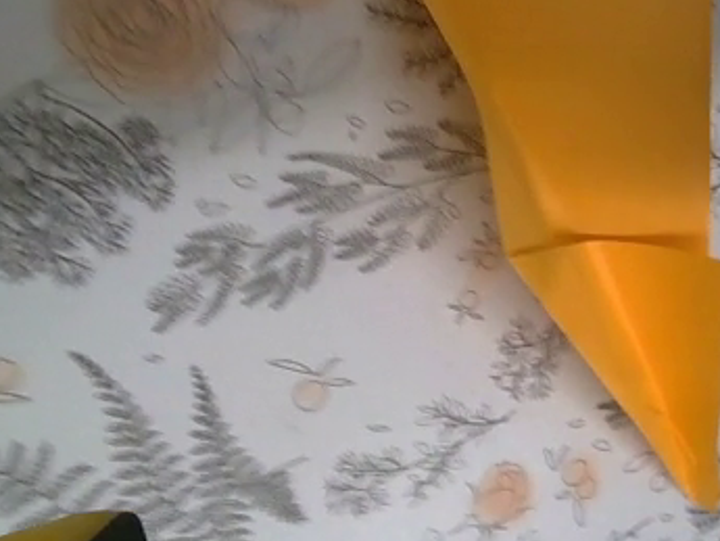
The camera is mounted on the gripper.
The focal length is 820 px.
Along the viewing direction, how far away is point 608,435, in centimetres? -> About 25 cm
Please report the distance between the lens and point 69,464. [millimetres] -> About 198 mm
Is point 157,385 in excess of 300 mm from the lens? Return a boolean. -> False
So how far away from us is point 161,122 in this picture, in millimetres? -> About 205 mm
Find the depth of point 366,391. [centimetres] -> About 22 cm
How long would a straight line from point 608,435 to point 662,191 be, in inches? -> About 3 in
